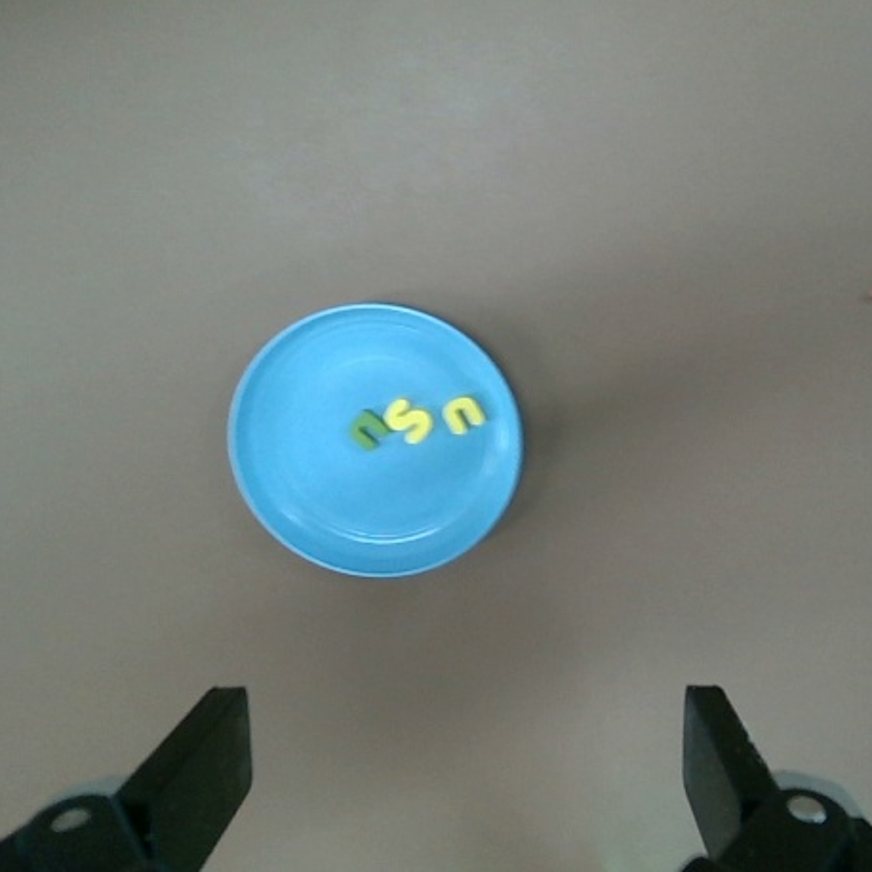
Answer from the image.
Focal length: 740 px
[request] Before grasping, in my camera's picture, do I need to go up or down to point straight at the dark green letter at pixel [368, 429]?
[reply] Up
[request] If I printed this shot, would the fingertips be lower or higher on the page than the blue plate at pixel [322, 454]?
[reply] Lower
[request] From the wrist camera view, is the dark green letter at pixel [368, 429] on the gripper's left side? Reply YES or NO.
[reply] YES
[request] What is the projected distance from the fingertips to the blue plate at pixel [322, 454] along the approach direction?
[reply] 36.0 cm
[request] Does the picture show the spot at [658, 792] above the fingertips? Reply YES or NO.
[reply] NO
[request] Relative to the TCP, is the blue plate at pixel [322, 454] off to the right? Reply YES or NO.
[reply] NO
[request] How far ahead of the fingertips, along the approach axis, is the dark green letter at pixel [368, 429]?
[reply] 35.9 cm
